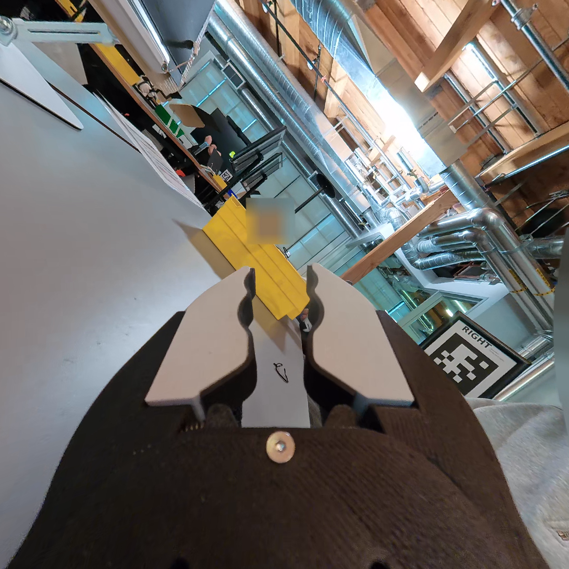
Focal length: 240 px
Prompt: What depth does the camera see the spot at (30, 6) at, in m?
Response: Around 2.694 metres.

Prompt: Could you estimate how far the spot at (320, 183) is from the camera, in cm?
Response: That's 345.6 centimetres.

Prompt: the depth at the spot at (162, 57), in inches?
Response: Looks like 11.8 inches.

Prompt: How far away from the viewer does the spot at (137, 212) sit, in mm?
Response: 296 millimetres.

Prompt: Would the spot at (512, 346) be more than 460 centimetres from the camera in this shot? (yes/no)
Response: No.

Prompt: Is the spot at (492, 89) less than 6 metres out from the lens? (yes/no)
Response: Yes.

